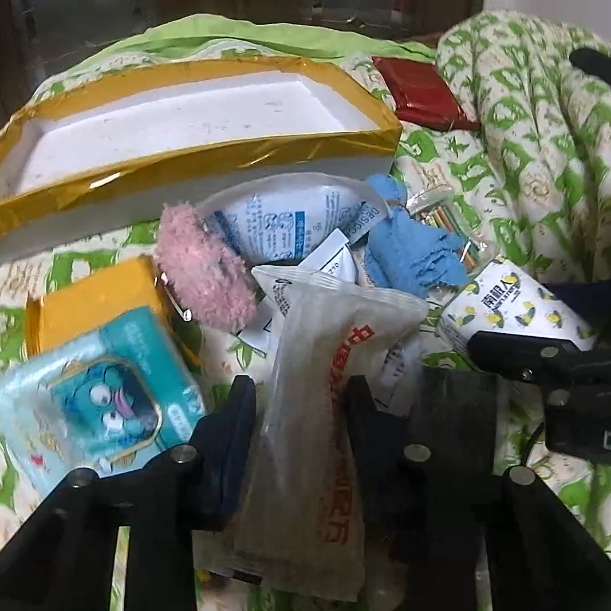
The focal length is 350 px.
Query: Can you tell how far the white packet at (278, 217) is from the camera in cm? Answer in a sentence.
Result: The white packet at (278, 217) lies at roughly 14.5 cm from the camera.
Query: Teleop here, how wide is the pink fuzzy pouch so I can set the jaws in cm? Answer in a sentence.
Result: The real-world width of the pink fuzzy pouch is close to 2.9 cm.
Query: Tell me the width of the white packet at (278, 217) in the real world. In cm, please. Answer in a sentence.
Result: To fit around the white packet at (278, 217), the fingers should spread 3.8 cm.
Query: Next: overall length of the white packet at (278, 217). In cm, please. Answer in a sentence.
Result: Based on the photo, the length of the white packet at (278, 217) is estimated at 7.3 cm.
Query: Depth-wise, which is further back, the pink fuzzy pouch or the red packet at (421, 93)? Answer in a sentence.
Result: Out of the pink fuzzy pouch and the red packet at (421, 93), the one further from the camera is the red packet.
